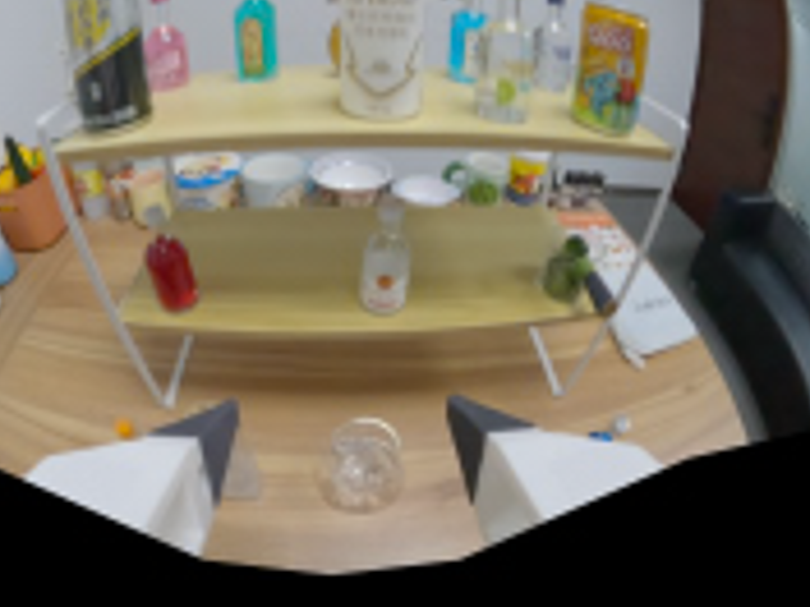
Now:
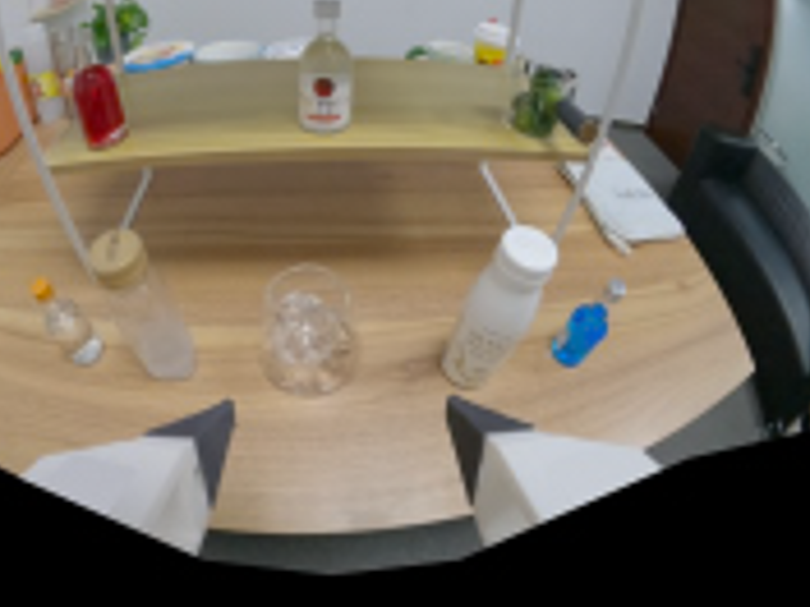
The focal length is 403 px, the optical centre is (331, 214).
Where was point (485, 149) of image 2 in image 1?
[520, 321]
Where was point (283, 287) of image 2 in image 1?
[342, 435]
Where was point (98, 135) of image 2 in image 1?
[173, 303]
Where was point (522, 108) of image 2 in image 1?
[554, 273]
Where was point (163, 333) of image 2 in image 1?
[242, 474]
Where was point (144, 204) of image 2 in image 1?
hidden
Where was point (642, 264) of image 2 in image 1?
[653, 374]
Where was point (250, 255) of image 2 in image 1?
[306, 388]
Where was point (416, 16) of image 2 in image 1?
hidden
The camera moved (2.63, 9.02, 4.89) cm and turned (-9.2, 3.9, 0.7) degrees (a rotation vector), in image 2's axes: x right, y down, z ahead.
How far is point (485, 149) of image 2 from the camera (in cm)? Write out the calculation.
Same point in image 1: (520, 321)
Lens distortion: too large to triangulate
Depth by eye ≈ 29.2 cm
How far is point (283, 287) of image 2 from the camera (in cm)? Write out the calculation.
Same point in image 1: (342, 435)
Lens distortion: too large to triangulate
Depth by eye ≈ 31.0 cm
